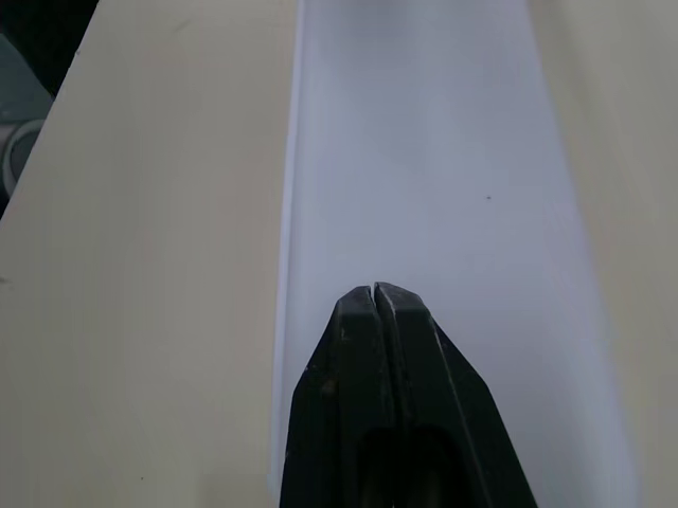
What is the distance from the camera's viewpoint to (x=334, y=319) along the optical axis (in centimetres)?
7.6

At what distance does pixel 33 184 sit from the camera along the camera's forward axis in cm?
16.1

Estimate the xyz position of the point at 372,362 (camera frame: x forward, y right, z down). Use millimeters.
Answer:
(67, 6, 17)

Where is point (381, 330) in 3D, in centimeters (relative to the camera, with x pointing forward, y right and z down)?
(7.3, 0.8, 1.3)

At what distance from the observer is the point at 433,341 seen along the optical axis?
0.226 feet

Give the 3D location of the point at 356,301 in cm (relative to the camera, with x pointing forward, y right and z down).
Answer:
(8.1, 0.4, 0.9)

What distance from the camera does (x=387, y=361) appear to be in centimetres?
6.7

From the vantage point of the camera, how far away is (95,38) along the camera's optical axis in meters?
0.193

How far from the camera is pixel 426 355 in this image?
0.219 ft

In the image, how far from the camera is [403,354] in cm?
6.7

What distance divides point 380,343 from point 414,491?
0.022 m

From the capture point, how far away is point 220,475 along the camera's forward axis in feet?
0.388

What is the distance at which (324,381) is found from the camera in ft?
0.214
